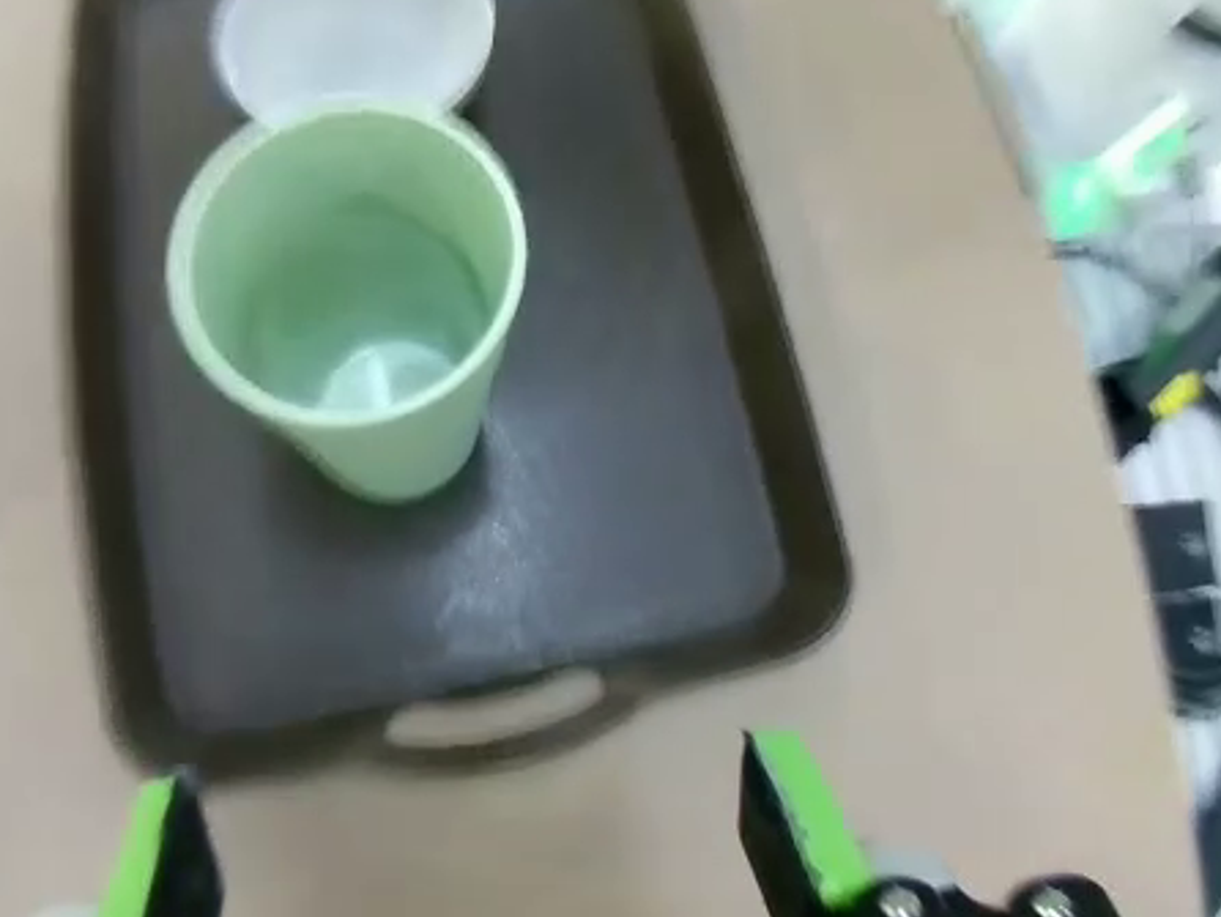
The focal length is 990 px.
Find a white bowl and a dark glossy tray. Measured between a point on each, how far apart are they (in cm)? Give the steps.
White bowl: pixel (357, 15), depth: about 42.2 cm
Dark glossy tray: pixel (639, 529), depth: about 39.2 cm
Offset across the image: about 26.2 cm
Depth offset = 42.2 - 39.2 = 3.0 cm
Total distance = sqrt(offset across the image^2 + depth offset^2) = sqrt(26.2^2 + 3.0^2) = 26.4 cm
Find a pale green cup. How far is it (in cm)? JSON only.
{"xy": [346, 247], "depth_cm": 31.7}
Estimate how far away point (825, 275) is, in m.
0.432
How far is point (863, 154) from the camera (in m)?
0.449
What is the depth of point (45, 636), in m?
0.362
